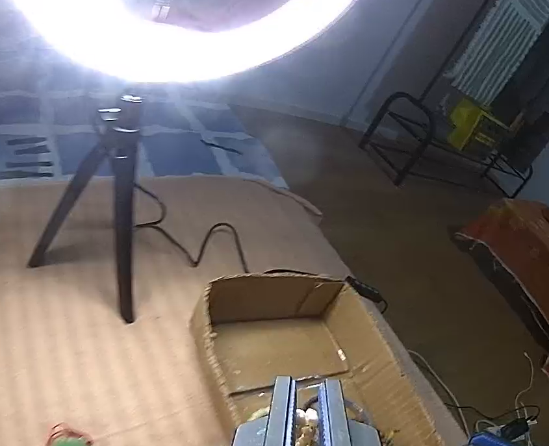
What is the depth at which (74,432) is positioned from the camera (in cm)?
25.2

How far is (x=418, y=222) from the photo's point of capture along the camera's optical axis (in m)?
1.638

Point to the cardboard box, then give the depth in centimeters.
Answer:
(238, 359), 36.3 centimeters

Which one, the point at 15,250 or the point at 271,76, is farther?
the point at 271,76

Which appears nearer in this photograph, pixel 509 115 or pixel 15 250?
pixel 15 250

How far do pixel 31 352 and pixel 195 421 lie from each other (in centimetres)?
15.7

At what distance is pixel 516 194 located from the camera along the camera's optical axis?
8.964ft

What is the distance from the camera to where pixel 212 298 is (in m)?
0.366

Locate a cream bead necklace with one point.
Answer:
(303, 441)

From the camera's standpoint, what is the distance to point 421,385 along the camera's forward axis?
0.452 m

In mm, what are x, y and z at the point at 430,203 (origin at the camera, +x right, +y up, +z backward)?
(762, 113, -1874)

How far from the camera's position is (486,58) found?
168.8 centimetres

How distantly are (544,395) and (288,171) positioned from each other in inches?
49.88

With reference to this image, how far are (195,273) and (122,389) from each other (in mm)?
168

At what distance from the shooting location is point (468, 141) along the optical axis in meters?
2.013

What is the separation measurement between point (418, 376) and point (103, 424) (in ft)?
1.257

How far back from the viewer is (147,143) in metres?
0.643

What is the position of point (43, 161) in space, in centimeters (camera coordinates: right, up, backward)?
(-32.9, 9.9, -50.4)

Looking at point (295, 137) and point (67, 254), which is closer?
point (67, 254)
